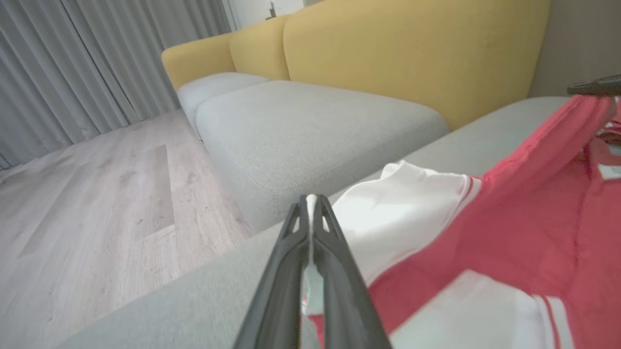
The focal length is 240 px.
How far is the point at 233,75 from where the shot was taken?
1.893 m

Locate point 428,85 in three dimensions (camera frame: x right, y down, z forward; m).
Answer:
(0.344, -0.291, 0.681)

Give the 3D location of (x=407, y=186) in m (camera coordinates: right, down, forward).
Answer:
(0.060, 0.001, 0.144)

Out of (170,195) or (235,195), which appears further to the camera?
(170,195)

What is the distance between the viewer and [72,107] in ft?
8.152

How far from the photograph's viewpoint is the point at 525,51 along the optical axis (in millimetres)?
591

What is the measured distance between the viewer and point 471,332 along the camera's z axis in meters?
0.161

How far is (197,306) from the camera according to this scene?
9.66 inches

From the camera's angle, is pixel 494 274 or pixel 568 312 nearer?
pixel 568 312

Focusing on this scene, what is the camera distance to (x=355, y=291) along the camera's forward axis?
0.061 metres

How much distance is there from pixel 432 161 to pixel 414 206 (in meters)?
0.276

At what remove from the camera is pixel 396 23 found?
69.2 cm

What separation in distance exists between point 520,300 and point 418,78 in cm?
68.4

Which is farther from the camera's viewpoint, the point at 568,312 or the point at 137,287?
the point at 137,287

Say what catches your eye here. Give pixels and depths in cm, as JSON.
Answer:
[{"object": "white sleeve", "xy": [407, 204], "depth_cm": 14.2}]

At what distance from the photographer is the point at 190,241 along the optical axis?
0.891m

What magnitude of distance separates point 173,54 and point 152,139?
2.662 feet

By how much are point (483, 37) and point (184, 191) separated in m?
1.303
